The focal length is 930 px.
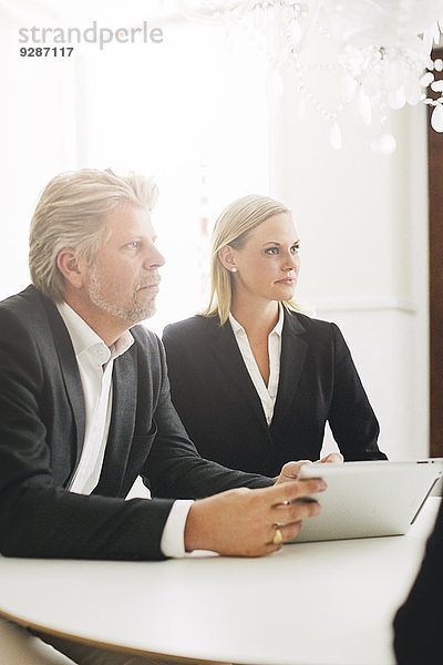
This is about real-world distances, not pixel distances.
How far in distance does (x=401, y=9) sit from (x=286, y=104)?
8.41 feet

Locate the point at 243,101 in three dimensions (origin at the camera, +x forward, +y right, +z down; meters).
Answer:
(4.45, 0.10, -1.11)

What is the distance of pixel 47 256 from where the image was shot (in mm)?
1964

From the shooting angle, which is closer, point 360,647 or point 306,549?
point 360,647

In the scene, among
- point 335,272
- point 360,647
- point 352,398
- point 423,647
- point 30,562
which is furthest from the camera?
point 335,272

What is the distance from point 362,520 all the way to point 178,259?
118 inches

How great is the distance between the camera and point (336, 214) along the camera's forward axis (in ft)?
14.3

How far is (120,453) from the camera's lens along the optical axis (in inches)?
74.5

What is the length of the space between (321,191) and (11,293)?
152 cm

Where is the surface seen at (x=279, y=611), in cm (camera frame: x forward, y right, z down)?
(122, 8, 37)

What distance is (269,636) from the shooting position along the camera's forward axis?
1118mm

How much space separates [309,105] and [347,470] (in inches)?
123

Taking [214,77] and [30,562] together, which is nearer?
[30,562]

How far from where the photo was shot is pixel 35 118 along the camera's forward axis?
4125 mm

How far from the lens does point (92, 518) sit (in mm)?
1507

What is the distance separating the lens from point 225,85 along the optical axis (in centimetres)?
448

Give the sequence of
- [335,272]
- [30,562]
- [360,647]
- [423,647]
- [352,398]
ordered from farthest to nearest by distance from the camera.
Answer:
1. [335,272]
2. [352,398]
3. [30,562]
4. [360,647]
5. [423,647]

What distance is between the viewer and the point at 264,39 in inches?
142

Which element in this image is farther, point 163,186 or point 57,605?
point 163,186

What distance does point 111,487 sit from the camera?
1911 millimetres

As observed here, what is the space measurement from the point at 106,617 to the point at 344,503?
498 mm

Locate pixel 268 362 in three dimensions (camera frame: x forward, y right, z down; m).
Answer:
(2.74, 0.14, 0.09)

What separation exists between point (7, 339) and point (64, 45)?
3.03m
